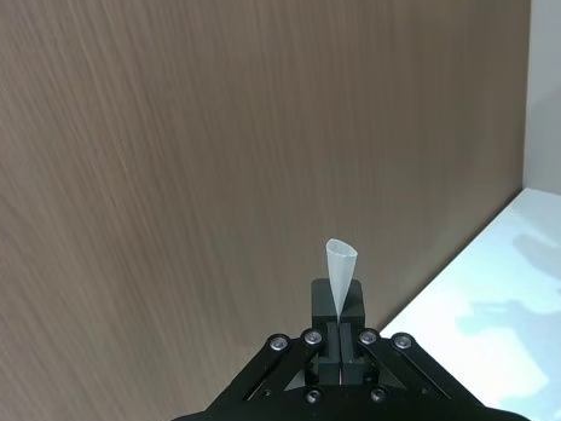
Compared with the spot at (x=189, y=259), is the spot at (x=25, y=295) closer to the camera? yes
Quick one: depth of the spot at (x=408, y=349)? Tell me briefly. It's 0.156 metres away.
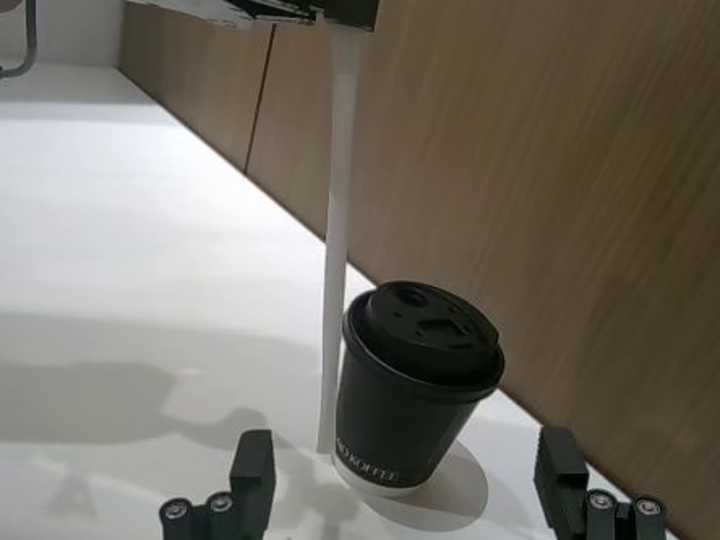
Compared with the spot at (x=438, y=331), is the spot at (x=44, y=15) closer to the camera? no
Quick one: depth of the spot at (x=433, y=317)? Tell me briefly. It's 0.341 metres away.
